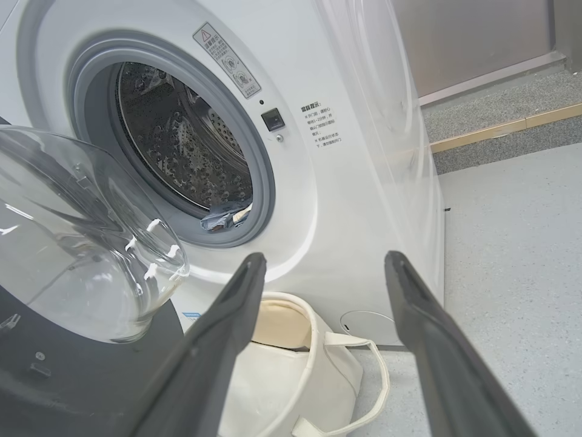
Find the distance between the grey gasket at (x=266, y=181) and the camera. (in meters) around 0.421 m
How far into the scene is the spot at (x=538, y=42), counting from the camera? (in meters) around 0.908 m
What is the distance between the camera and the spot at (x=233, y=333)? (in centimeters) around 7.8 cm
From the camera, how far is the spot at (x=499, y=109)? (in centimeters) around 87.6 cm
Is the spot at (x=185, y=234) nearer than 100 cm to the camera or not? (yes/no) yes
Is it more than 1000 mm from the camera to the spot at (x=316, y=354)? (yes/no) no
